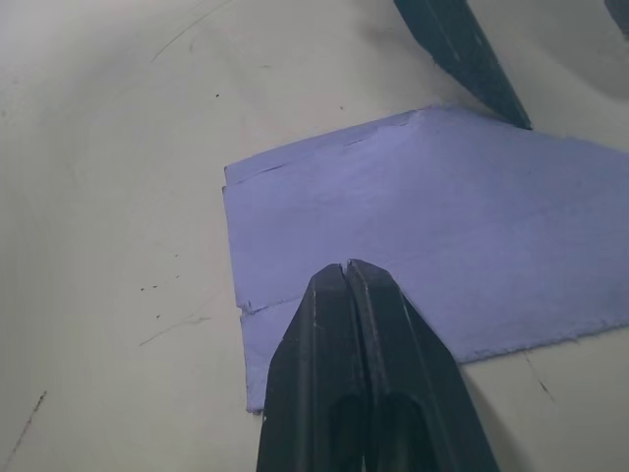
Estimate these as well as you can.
viewer distance to the paper at (462, 225) = 4.1 inches.
line length the surface at (245, 237) to the paper at (462, 225) = 2.5 inches.
distance between the surface at (322, 103) and the surface at (415, 206) = 2.4 inches.
distance between the surface at (419, 263) and the surface at (325, 314) = 1.6 inches.
the surface at (322, 103) camera distance = 5.8 inches.
the surface at (335, 213) vs the surface at (515, 330) farther = The surface at (335, 213).
closer one (the surface at (245, 237), the surface at (325, 314)) = The surface at (325, 314).
the surface at (419, 263) depth (from camera) = 4.0 inches.
